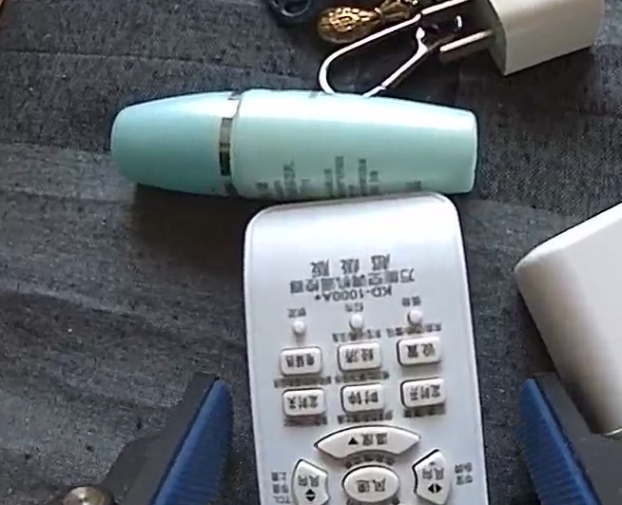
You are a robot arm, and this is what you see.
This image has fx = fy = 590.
Q: 60 mm — is the small white charger at 536,0 closer than that to the camera?
A: No
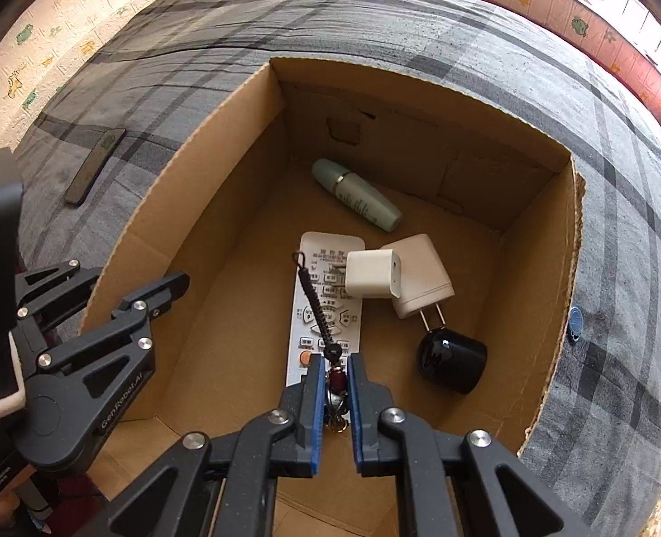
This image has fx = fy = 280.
Q: 400 mm — is the pale green bottle at 356,194 closer than that to the camera?
A: Yes
